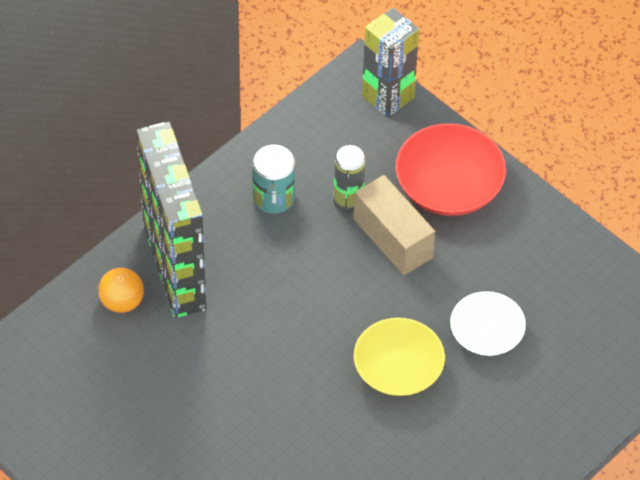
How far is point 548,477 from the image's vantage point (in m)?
4.155

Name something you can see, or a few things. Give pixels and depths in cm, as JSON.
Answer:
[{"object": "bowl", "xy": [488, 323], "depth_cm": 431.8}]

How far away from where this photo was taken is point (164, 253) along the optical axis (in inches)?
166.66

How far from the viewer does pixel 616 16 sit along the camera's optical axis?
5.665m

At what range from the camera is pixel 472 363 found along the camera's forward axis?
14.034 feet

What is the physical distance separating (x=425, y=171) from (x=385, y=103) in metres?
0.148

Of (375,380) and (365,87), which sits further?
(365,87)

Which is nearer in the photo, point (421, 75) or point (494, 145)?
point (494, 145)

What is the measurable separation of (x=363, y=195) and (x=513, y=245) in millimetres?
279

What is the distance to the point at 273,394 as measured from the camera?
166.83 inches

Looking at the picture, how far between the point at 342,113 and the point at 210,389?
624mm

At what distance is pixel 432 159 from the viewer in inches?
177.45

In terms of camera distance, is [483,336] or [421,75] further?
[421,75]

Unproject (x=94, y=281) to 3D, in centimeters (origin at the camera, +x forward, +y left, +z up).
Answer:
(436.1, 38.7, -7.1)

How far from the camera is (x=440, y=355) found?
4246mm

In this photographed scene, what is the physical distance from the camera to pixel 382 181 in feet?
14.396

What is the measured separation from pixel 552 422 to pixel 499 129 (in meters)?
1.378

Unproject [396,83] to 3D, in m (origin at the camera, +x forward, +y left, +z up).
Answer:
(4.506, -0.136, 0.278)
